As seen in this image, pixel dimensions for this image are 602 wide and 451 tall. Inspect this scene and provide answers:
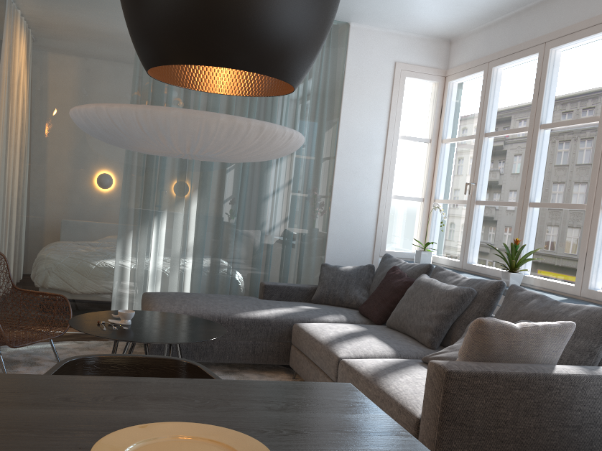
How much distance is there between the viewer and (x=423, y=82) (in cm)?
4231

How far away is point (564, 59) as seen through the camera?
89.7ft

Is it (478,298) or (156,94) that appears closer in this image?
(478,298)

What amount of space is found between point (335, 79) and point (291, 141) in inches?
75.4

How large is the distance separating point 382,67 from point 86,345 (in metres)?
3.39

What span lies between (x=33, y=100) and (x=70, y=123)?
12.4 inches

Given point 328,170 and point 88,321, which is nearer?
point 88,321

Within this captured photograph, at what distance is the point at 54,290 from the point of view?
5007mm

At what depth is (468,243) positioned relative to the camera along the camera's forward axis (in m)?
5.17

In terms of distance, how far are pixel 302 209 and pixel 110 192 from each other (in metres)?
1.61

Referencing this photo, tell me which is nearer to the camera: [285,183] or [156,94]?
[156,94]

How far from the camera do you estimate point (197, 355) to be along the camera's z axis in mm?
4191

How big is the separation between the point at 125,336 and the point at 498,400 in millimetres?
1775

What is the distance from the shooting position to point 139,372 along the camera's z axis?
6.56ft

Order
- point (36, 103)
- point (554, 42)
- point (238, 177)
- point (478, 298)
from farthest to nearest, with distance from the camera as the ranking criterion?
point (238, 177)
point (36, 103)
point (554, 42)
point (478, 298)

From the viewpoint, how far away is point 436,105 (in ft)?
19.1

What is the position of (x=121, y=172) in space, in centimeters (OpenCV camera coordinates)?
(-144, -42, 510)

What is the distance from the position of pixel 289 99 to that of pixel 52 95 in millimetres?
1893

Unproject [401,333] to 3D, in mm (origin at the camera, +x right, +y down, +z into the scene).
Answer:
(656, 709, 4143)

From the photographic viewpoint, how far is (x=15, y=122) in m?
4.87

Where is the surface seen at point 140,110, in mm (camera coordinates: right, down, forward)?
(-846, -605, 3372)

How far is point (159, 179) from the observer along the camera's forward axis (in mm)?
5187

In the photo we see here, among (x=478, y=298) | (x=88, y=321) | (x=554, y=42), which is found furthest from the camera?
(x=554, y=42)
